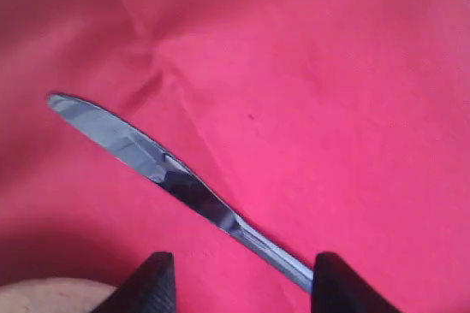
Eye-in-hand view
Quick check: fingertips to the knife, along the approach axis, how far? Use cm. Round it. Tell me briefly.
9 cm in the pointing direction.
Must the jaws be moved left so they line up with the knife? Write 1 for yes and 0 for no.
1
